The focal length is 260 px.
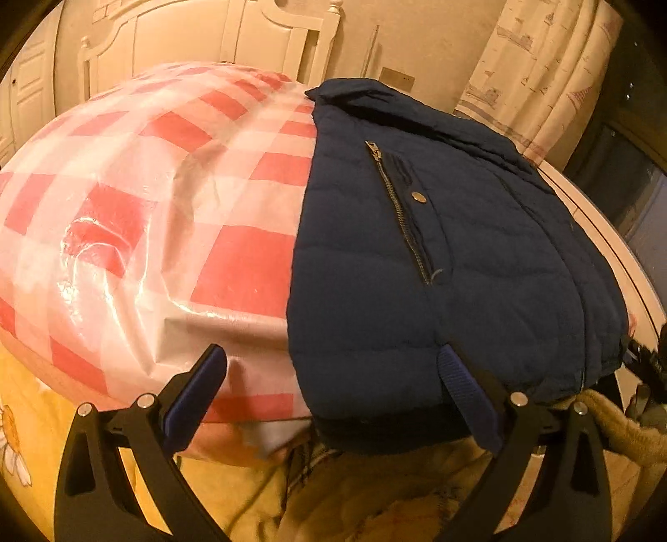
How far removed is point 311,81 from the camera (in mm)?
955

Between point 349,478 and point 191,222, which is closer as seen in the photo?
point 191,222

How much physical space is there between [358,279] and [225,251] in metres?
0.07

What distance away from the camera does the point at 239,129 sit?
0.24 meters

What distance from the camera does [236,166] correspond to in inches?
7.42

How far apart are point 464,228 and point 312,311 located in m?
0.14

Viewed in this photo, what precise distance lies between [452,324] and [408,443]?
64 millimetres

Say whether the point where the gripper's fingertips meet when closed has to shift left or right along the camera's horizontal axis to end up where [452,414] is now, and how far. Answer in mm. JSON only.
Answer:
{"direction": "right", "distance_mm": 57}

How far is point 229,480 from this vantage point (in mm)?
176

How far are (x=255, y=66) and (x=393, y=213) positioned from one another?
1241mm

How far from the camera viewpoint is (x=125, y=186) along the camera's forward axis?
0.13 metres

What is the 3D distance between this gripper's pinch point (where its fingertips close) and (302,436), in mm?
62

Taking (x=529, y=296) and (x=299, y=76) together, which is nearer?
(x=529, y=296)

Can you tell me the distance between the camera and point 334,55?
882 mm

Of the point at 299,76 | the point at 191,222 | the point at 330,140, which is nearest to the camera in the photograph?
the point at 191,222

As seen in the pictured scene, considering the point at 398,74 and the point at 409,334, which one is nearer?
the point at 409,334

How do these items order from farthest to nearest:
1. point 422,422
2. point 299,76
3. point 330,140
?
1. point 299,76
2. point 330,140
3. point 422,422

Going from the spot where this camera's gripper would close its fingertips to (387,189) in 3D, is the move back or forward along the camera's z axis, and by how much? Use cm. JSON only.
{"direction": "forward", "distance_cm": 5.6}

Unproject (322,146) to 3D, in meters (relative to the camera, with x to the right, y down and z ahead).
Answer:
(-0.008, -0.117, 0.211)

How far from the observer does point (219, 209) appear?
15.3 centimetres

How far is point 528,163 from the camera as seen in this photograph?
1.311ft

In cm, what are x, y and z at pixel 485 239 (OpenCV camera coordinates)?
(11.8, -2.8, 17.3)

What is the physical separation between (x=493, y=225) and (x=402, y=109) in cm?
23.7

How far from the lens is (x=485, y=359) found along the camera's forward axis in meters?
0.11

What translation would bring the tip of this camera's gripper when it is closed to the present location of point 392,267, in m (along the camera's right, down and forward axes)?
(0.032, -0.039, 0.004)

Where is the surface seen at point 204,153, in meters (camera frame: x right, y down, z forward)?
(-0.107, -0.104, 0.182)

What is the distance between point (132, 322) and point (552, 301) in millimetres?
283
